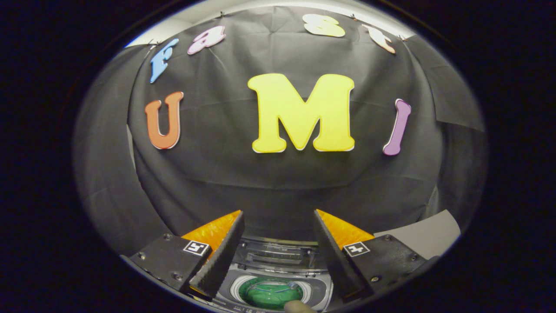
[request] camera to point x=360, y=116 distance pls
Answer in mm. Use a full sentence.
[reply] The distance from the camera to point x=360, y=116 is 440 mm.
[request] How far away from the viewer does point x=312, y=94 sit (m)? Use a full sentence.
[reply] Point x=312, y=94 has a depth from the camera of 0.414 m.
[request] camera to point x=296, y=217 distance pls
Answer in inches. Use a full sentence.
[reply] Looking through the camera, point x=296, y=217 is about 24.8 in away.
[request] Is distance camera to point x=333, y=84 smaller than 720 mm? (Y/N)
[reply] Y
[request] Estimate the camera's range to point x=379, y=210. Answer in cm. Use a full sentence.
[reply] In this image, the depth of point x=379, y=210 is roughly 61.8 cm.
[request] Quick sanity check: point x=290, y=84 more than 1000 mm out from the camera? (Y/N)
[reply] N
